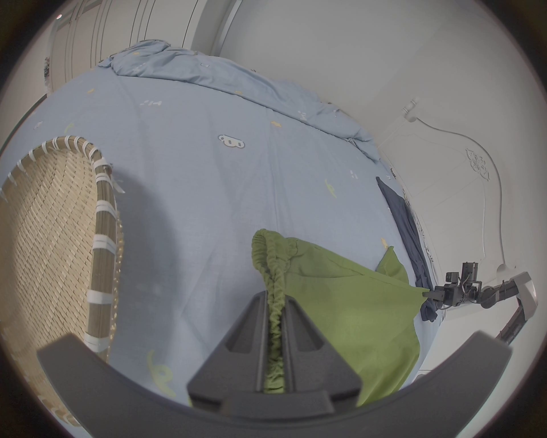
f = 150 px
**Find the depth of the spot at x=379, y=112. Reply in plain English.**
105.7 cm, roughly.

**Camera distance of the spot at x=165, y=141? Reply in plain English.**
Looks like 18.8 cm.

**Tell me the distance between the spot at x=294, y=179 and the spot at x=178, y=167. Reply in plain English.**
Approximately 20.5 cm.

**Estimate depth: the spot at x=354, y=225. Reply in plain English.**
Maybe 30.9 cm.

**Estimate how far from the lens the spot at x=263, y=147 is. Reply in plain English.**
28.9 cm or so.

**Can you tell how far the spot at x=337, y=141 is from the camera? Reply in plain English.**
Depth: 56.0 cm.

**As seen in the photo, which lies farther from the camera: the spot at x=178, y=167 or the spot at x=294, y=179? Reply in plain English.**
The farther one is the spot at x=294, y=179.

